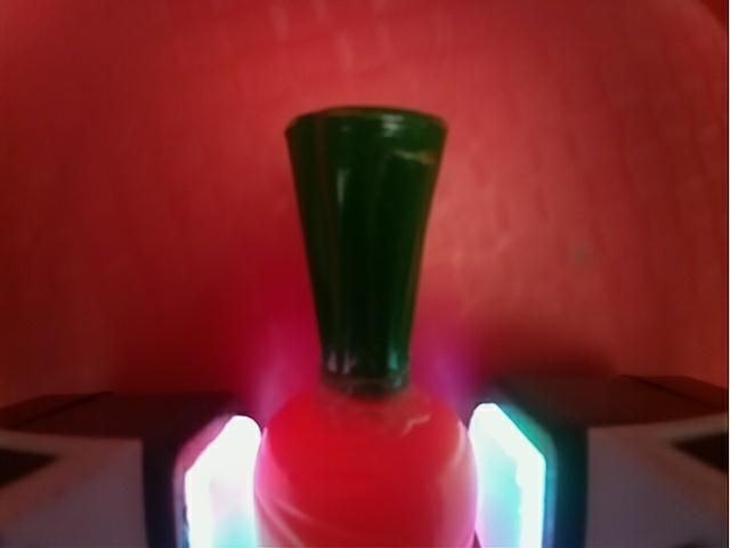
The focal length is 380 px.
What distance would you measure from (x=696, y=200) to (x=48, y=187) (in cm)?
12.4

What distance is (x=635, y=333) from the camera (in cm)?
7.4

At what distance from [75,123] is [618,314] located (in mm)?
107

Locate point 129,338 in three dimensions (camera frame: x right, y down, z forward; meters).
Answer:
(-0.040, 0.011, 0.067)

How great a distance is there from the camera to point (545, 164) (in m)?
0.067

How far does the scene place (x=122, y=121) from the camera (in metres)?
0.061

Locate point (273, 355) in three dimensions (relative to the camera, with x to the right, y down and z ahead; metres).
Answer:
(-0.014, 0.014, 0.069)

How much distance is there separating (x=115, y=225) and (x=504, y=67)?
7.3 centimetres

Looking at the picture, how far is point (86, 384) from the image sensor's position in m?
0.068

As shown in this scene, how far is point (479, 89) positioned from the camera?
2.52 inches

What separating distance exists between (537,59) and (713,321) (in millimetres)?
68

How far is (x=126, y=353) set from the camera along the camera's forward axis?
2.65 inches

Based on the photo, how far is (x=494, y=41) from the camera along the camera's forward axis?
0.063 m

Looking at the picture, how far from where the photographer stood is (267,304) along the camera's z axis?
0.068 meters

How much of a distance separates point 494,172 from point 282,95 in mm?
39

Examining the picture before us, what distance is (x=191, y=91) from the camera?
61 mm

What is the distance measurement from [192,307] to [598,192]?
7.8 centimetres

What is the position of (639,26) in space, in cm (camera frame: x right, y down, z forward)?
(5.6, -4.8, 6.4)
